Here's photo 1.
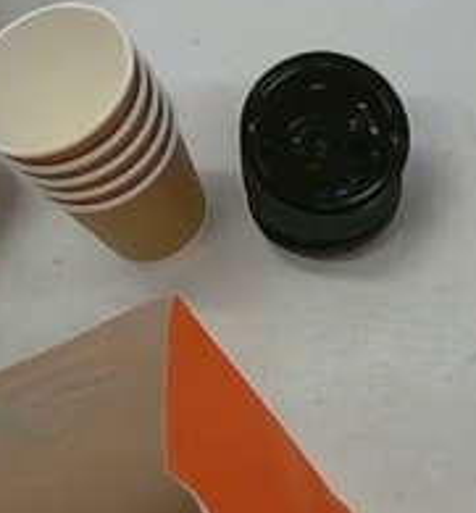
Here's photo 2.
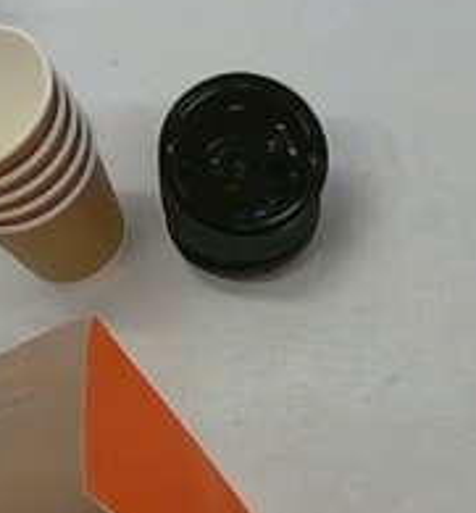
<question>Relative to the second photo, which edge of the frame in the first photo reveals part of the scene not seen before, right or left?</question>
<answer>Left.</answer>
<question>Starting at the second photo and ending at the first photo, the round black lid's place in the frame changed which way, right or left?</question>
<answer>Right.</answer>
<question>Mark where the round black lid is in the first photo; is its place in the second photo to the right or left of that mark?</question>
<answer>Left.</answer>
